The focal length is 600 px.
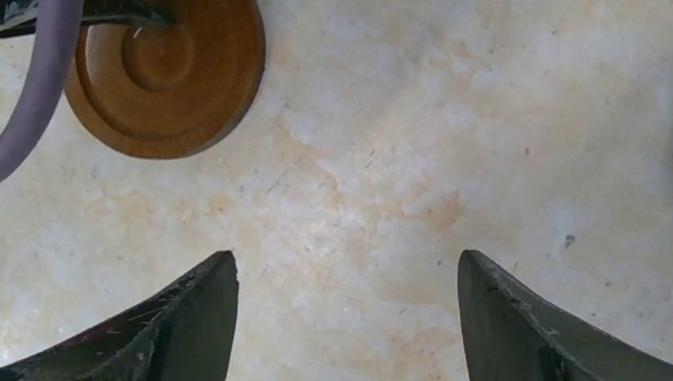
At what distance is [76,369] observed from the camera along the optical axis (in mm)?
79

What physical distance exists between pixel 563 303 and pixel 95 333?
22.3cm

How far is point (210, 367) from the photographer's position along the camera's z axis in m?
0.12

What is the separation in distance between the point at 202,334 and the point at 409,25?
20.2cm

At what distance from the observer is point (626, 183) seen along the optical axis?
0.841ft

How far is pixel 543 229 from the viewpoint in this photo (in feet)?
0.87

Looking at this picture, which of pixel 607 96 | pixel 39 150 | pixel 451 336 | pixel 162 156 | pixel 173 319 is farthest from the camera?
pixel 39 150

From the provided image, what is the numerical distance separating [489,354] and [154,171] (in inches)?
9.34

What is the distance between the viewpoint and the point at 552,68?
0.858 ft

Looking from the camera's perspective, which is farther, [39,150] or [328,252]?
[39,150]

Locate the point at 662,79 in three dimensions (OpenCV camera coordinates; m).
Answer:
(0.142, -0.049, 0.251)

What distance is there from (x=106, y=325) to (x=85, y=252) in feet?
0.80

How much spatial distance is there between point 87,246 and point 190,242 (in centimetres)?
6.0

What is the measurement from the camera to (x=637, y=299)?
0.844 feet

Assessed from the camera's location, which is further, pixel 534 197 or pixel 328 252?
pixel 328 252

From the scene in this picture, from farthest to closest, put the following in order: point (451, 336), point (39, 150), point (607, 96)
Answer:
point (39, 150) → point (451, 336) → point (607, 96)

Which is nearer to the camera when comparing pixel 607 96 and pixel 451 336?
pixel 607 96

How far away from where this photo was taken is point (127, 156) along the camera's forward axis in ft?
1.00

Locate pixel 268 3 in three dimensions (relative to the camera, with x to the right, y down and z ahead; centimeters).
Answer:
(-3.3, -9.2, 29.2)

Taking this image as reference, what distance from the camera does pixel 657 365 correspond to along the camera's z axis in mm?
81

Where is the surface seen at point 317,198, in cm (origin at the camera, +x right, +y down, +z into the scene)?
(-0.9, 0.4, 29.1)

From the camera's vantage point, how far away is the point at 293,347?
29.7 cm
